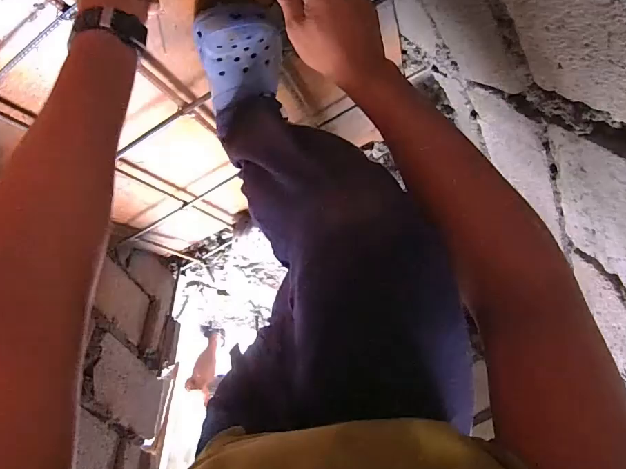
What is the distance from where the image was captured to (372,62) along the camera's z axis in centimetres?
36.9

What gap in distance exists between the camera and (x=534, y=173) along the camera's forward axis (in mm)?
571

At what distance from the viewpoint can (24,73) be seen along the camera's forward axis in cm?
45.1

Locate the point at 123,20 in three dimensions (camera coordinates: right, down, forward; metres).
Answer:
(-0.148, -0.176, 0.288)

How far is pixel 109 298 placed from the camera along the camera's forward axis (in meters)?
0.852

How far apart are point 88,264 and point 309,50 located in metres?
0.271

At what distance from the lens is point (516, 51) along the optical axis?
1.393ft

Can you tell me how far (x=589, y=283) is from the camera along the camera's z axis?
546mm

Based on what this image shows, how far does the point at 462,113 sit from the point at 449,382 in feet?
1.833

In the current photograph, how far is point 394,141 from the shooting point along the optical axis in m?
0.353

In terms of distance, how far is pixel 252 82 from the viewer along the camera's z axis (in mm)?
592

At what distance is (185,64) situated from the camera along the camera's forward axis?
0.601m

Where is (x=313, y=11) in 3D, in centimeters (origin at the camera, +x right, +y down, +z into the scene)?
(0.7, -20.1, 35.0)

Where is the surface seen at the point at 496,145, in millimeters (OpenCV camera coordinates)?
(317, -145, 665)
